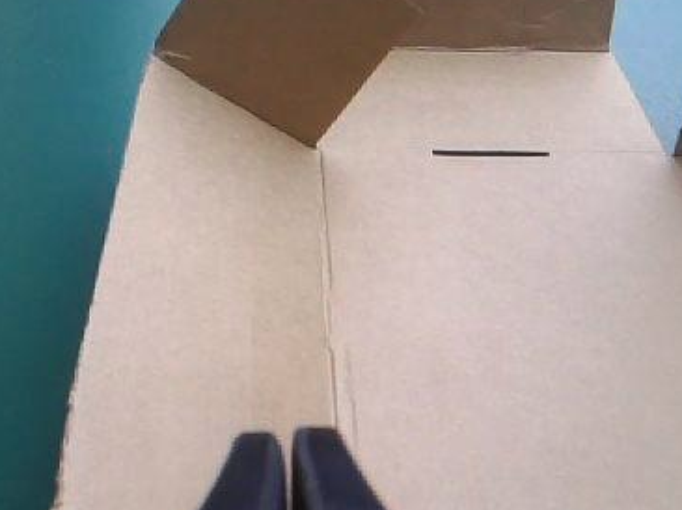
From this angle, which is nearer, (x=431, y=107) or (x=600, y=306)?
(x=600, y=306)

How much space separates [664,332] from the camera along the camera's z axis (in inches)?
15.50

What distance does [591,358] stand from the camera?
1.242 ft

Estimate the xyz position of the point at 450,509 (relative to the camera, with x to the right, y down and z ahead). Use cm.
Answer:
(3.7, 8.7, 31.9)

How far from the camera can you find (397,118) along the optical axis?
1.680ft

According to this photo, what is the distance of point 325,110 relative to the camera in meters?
0.450

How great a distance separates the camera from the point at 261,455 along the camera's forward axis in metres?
0.108

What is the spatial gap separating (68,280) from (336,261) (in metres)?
0.119

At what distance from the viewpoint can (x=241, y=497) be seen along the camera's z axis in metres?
0.096

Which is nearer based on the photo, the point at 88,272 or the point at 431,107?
the point at 88,272

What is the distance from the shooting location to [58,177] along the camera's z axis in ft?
1.484

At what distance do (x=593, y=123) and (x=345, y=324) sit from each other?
215 mm

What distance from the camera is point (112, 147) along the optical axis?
47.5 cm

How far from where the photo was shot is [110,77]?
530mm

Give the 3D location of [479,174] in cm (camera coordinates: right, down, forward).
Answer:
(7.0, -4.1, 47.5)

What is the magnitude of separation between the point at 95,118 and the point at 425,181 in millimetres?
183

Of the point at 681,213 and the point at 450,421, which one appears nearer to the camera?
the point at 450,421

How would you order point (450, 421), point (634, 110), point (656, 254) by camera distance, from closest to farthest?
point (450, 421) → point (656, 254) → point (634, 110)

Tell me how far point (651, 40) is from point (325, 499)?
0.562 meters

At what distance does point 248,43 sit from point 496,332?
172 millimetres

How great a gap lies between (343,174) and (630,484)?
0.684ft

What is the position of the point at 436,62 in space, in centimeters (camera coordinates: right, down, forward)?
(5.8, -11.7, 56.3)

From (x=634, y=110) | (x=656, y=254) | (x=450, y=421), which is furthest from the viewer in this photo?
(x=634, y=110)
